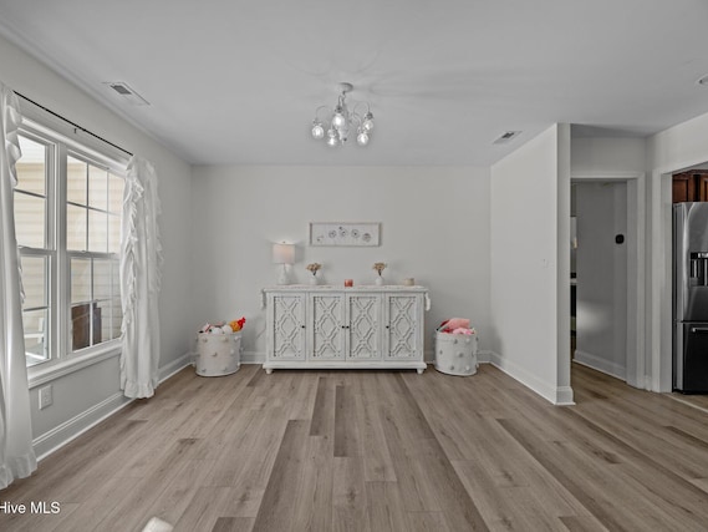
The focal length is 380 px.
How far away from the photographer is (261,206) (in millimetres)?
4687

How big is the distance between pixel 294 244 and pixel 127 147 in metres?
2.02

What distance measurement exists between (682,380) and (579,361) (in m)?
1.25

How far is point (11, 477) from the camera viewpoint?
1.96 m

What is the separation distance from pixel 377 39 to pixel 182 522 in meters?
2.60

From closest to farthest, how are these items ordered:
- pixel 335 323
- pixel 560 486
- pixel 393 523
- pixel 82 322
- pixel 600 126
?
pixel 393 523 → pixel 560 486 → pixel 82 322 → pixel 600 126 → pixel 335 323

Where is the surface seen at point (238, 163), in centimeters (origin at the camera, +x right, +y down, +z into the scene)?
(-143, -125, 464)

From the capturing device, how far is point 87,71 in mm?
2414

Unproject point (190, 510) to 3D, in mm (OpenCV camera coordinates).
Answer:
(-796, 1189, 1835)

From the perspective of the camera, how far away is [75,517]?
5.81 feet

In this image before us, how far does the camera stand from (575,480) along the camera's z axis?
84.8 inches

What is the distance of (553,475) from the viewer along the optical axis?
2.20 meters

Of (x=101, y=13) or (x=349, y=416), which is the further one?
(x=349, y=416)

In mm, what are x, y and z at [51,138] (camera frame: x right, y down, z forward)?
(-1998, -837, 2463)

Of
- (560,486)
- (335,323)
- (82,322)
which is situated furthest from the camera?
(335,323)

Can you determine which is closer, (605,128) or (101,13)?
(101,13)

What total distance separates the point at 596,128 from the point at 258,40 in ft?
10.1

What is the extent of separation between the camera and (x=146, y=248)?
3.33m

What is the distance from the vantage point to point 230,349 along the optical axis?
4150mm

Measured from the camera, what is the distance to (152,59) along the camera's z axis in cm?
227

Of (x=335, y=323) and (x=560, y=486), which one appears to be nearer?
(x=560, y=486)

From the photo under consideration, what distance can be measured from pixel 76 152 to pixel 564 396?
14.3 ft

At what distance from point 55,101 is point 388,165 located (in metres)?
3.28
